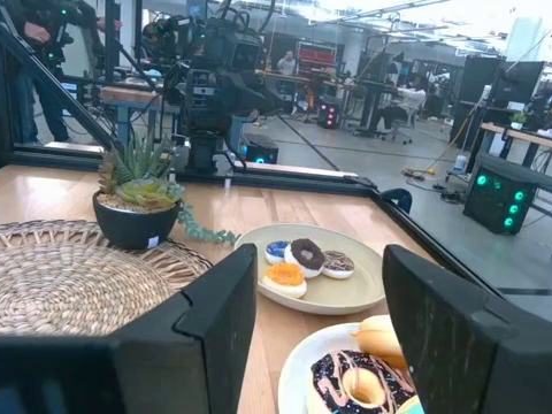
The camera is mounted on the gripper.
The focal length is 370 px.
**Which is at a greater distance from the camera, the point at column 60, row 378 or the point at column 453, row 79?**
The point at column 453, row 79 is more distant.

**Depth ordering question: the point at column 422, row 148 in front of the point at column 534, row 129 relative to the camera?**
No.

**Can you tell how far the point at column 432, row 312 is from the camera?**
Roughly 0.08 m.

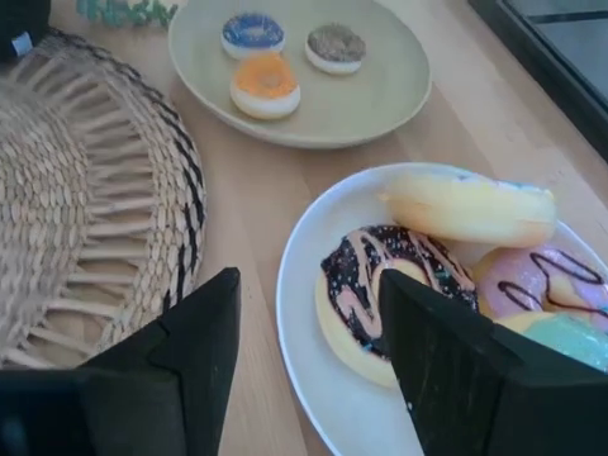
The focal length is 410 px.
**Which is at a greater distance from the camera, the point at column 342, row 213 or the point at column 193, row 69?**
The point at column 193, row 69 is more distant.

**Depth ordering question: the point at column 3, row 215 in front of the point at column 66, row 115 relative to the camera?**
Yes.

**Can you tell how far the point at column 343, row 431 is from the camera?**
Roughly 0.18 m.

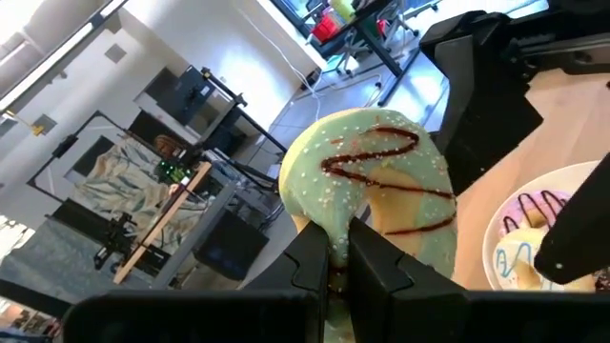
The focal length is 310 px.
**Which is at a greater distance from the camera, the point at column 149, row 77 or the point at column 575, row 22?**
The point at column 149, row 77 is more distant.

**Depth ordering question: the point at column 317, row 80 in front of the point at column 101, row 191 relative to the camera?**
No.

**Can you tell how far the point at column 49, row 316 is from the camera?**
Roughly 2.90 m.

